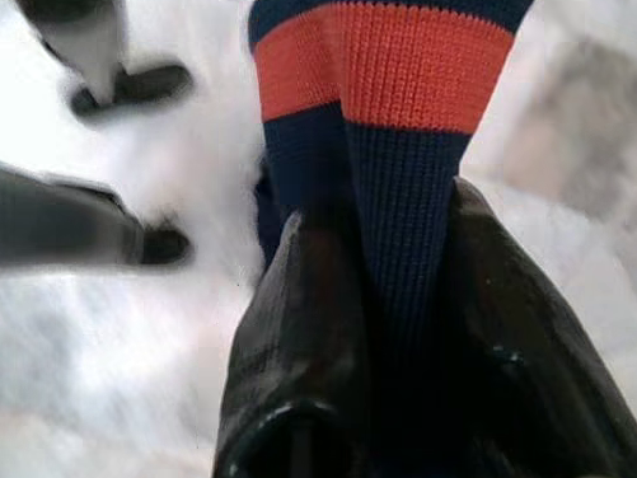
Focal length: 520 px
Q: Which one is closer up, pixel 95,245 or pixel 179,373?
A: Going with pixel 95,245.
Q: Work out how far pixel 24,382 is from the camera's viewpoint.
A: It's about 83.0 centimeters away.
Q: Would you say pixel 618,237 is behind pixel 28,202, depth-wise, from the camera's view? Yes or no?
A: yes
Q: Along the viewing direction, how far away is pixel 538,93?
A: Depth: 93.5 centimeters.
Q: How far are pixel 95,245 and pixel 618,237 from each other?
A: It's about 89.8 centimeters.
